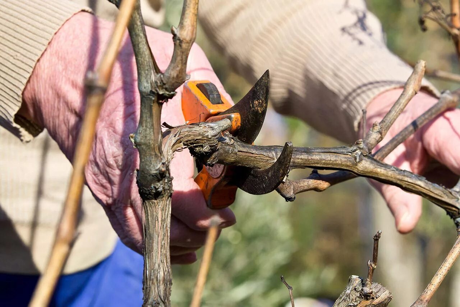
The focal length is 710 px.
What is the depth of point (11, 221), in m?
0.535
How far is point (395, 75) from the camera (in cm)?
53.3
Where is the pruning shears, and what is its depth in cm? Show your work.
Position in the image: (239, 129)
Edge pixels: (213, 84), (246, 192)
Span in the image = √((246 − 213)² + (192 − 84)²) = 113 px
Physical span ≈ 6.0 cm
Distance = focal length × physical span ÷ span in the image = 710 × 6.0 ÷ 113 = 37.7 cm
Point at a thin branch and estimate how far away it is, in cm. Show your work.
Position in the image: (395, 108)
Edge pixels: (364, 152), (425, 63)
Span in the image = √((425 − 364)² + (152 − 63)²) = 108 px
Physical span ≈ 6.4 cm
Distance = focal length × physical span ÷ span in the image = 710 × 6.4 ÷ 108 = 42.1 cm
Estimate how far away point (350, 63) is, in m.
0.555
